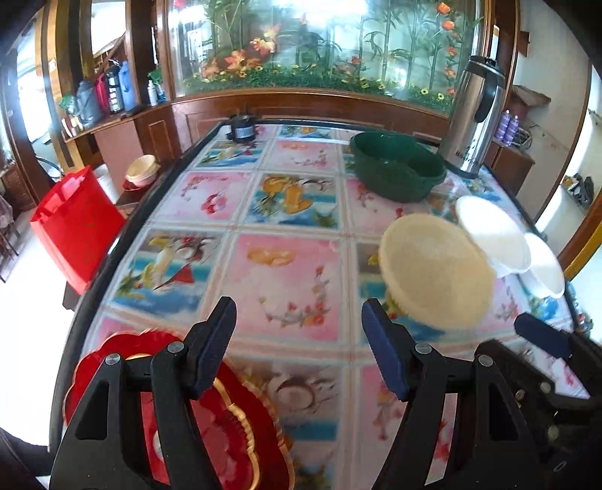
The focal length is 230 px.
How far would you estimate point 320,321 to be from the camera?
217 mm

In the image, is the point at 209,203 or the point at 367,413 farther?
the point at 209,203

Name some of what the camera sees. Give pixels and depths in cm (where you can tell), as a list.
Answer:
- red bag [75,225]
- cream bowl [437,271]: 25.6 cm

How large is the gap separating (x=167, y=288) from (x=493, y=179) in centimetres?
77.2

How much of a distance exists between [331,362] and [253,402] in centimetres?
8.6

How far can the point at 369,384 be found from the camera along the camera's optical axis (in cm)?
17.4

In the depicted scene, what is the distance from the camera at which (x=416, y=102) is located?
3.313 feet

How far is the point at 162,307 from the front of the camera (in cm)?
21.6

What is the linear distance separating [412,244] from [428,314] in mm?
114

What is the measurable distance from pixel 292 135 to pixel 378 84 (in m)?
0.892

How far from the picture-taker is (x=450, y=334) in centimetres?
20.1

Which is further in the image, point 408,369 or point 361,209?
point 361,209

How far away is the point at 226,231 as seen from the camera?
0.955ft

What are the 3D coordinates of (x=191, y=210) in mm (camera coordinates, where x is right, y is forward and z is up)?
(-159, 319, 54)

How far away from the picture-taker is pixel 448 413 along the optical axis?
14.3 centimetres

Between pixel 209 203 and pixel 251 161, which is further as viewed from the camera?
pixel 251 161

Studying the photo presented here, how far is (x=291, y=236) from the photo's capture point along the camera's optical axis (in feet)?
0.950

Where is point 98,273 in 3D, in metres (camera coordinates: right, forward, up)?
(-0.273, 0.229, -0.037)
